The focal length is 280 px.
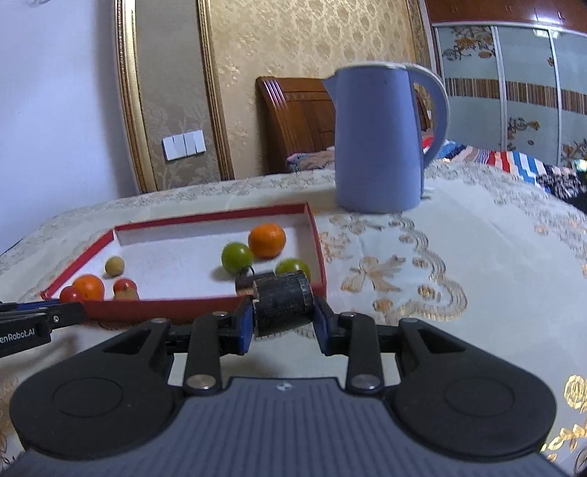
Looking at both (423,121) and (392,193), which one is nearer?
(392,193)

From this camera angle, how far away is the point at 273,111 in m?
1.188

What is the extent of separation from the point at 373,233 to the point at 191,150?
91.5 cm

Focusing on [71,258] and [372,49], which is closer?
[71,258]

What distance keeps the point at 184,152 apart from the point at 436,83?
3.071 ft

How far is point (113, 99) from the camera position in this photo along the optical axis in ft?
2.695

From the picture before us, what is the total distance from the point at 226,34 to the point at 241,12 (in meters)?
0.171

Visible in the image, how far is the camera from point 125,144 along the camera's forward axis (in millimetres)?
915

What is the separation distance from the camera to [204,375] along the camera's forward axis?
0.059m

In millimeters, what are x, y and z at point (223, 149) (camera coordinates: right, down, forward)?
(-298, -379, 1123)

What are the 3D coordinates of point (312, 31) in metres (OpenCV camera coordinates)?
(0.121, -1.213, 1.313)

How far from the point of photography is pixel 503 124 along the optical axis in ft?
7.799

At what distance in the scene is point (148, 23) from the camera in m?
0.732

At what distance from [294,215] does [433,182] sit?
0.340 meters

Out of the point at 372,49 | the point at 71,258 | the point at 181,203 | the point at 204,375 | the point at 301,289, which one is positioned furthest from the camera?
the point at 372,49

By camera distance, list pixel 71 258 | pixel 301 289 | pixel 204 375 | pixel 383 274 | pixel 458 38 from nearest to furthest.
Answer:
pixel 204 375 → pixel 301 289 → pixel 383 274 → pixel 71 258 → pixel 458 38

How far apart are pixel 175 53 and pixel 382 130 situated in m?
0.960

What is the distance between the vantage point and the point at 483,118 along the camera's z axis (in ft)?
8.371

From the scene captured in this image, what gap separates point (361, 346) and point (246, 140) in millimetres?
1281

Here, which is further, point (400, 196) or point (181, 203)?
point (181, 203)

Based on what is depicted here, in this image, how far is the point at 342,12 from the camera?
1419mm

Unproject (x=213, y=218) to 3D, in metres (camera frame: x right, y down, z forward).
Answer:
(-0.115, -0.028, 0.389)

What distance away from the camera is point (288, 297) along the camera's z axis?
129 millimetres
